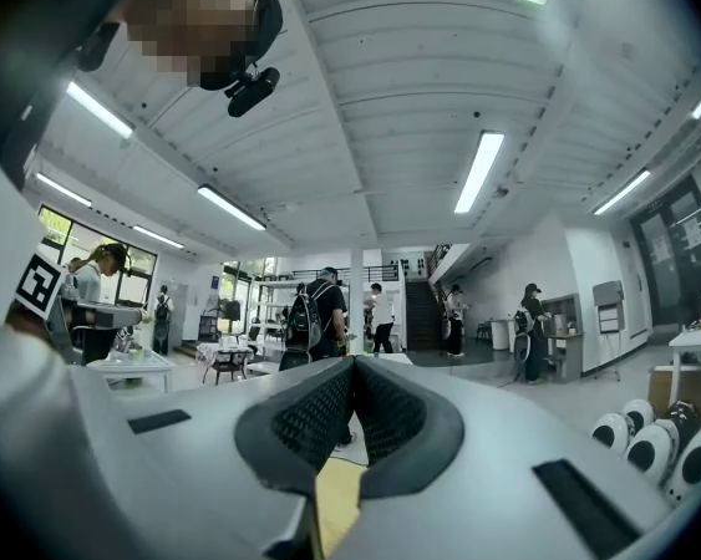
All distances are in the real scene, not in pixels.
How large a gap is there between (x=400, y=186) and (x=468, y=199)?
882mm

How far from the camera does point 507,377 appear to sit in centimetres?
243.5

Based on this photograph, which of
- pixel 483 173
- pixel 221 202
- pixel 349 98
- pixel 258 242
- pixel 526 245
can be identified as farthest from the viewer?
pixel 258 242

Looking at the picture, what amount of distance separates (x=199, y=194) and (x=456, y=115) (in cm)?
343.3

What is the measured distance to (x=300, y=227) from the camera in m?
3.384

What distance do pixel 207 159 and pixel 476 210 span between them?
3.903 m

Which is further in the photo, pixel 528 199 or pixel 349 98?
pixel 528 199

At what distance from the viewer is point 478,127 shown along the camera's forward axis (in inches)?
48.82

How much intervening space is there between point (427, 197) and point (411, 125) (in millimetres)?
1207

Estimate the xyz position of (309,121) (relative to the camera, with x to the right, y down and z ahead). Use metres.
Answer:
(-0.390, -1.435, 1.363)

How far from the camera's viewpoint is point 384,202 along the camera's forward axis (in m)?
2.603

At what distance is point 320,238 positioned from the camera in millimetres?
3857

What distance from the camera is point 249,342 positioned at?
10.820 ft

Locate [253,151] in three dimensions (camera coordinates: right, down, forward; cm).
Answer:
(-107.2, -137.5, 165.3)

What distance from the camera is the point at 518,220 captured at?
2679 millimetres

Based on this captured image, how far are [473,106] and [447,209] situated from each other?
68.18 inches

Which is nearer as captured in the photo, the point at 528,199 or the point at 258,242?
the point at 528,199

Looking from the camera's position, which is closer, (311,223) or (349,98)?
(349,98)

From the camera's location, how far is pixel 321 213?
2915 millimetres

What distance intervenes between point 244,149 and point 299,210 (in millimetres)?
1303

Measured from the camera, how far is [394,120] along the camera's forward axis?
1.327 metres

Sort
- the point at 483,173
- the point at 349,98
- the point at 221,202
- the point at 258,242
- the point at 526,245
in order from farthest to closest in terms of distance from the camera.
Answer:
1. the point at 258,242
2. the point at 526,245
3. the point at 221,202
4. the point at 483,173
5. the point at 349,98

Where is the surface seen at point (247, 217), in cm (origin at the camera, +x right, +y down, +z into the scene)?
(-142.9, -84.4, 233.0)
